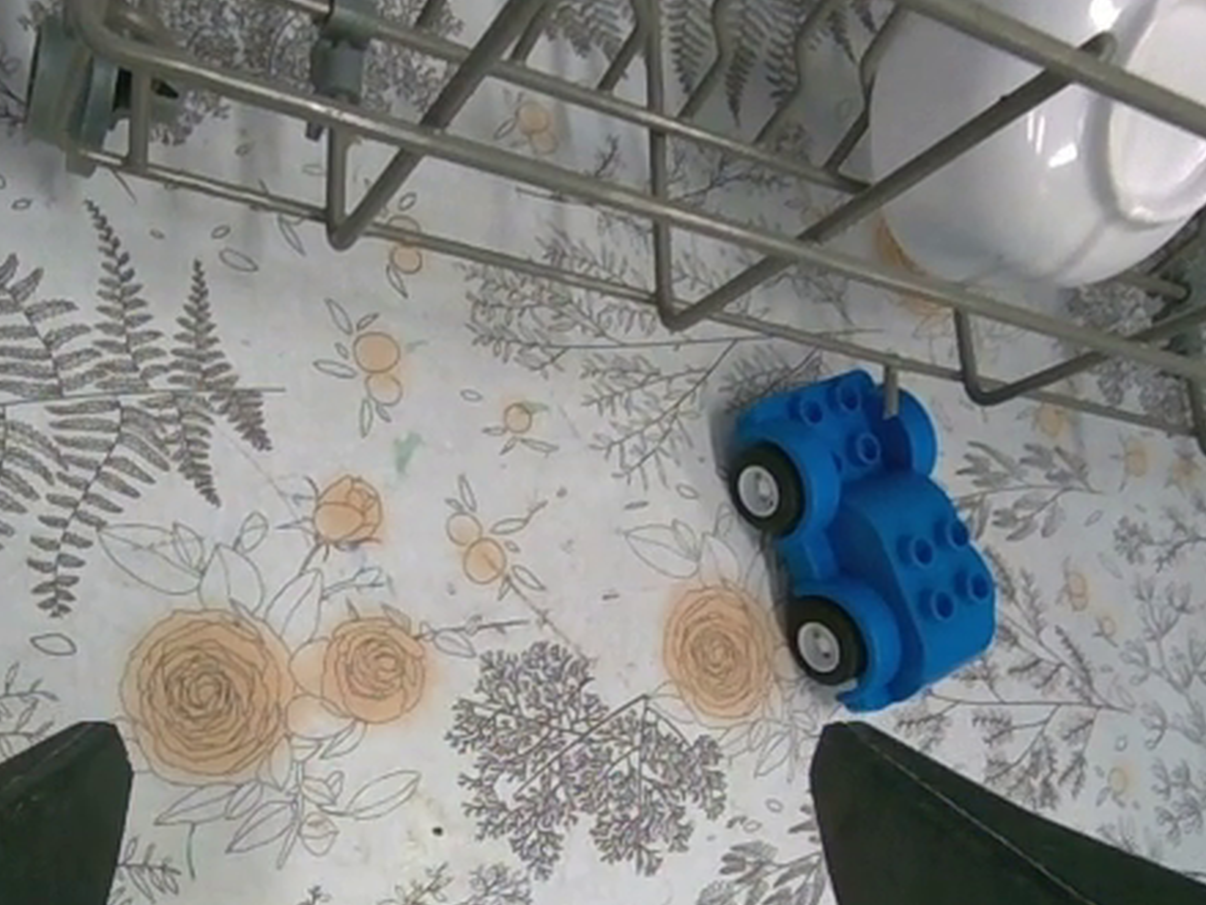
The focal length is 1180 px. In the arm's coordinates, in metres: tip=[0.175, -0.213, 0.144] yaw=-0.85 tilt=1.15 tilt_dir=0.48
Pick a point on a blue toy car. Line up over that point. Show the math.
Blue toy car: at (840, 492)
Where the gripper would land: (204, 780)
Error right in the image: about 0.170 m
Error up in the image: about 0.084 m
Image right, in the arm's axes = (cos(yaw), sin(yaw)) = (cos(-0.85), sin(-0.85)) = (0.660, -0.751)
Image up, in the arm's axes = (-sin(yaw), cos(yaw)) = (0.751, 0.660)
Move = error right * image right + error up * image up = 0.170 * (0.660, -0.751) + 0.084 * (0.751, 0.660) = (0.175, -0.072) m
Goal = tip + move = (0.175, -0.213) + (0.175, -0.072) = (0.350, -0.285) m
Distance to move = sqrt(0.175^2 + (-0.072)^2) = 0.189 m
Lined up before the move (within 0.02 m)? 0.189 >= 0.02, so no
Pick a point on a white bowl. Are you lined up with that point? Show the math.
White bowl: at (1064, 201)
Where the gripper would land: (204, 780)
Error right in the image: about 0.181 m
Error up in the image: about 0.141 m
Image right, in the arm's axes = (cos(yaw), sin(yaw)) = (cos(-0.85), sin(-0.85)) = (0.660, -0.751)
Image up, in the arm's axes = (-sin(yaw), cos(yaw)) = (0.751, 0.660)
Move = error right * image right + error up * image up = 0.181 * (0.660, -0.751) + 0.141 * (0.751, 0.660) = (0.225, -0.043) m
Goal = tip + move = (0.175, -0.213) + (0.225, -0.043) = (0.400, -0.256) m
Distance to move = sqrt(0.225^2 + (-0.043)^2) = 0.229 m
Lined up (within 0.02 m)? 0.229 >= 0.02, so no
